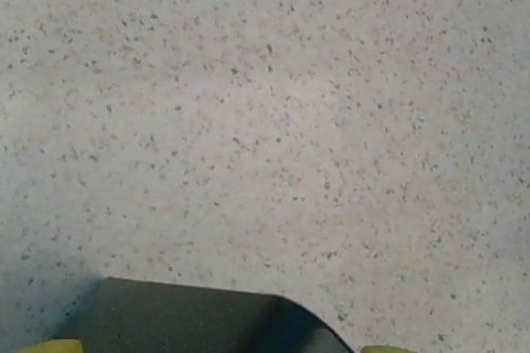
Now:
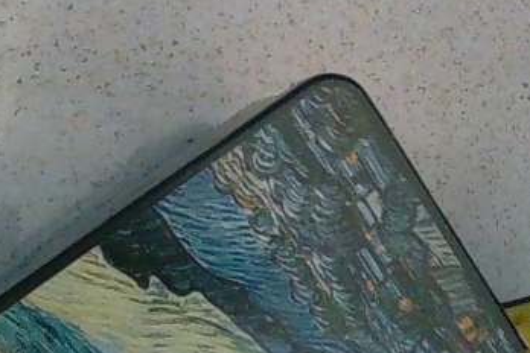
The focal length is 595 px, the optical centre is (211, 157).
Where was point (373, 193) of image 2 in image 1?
moved
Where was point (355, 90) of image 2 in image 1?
moved
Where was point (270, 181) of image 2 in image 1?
moved
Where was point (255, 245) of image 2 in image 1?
moved
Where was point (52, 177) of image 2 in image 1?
[52, 154]
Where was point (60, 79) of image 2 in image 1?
[49, 61]
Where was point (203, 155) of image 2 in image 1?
moved
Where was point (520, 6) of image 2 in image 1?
out of view
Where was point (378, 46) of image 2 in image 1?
[345, 3]
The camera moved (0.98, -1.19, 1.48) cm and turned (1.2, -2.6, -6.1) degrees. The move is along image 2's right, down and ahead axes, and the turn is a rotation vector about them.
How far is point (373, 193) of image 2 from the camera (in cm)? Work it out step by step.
Same point in image 1: it moved, so can't triangulate
Estimated depth ~ 18.9 cm
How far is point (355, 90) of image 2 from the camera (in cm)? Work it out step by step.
Same point in image 1: it moved, so can't triangulate
Estimated depth ~ 18.7 cm
